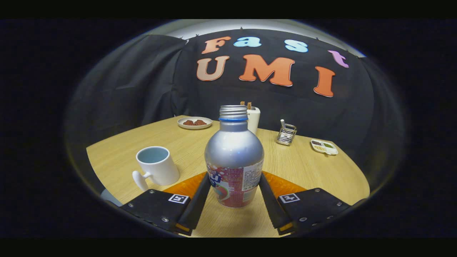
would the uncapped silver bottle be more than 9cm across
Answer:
No
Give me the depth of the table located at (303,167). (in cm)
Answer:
32.4cm
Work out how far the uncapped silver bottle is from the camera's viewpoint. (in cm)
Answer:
10.3cm
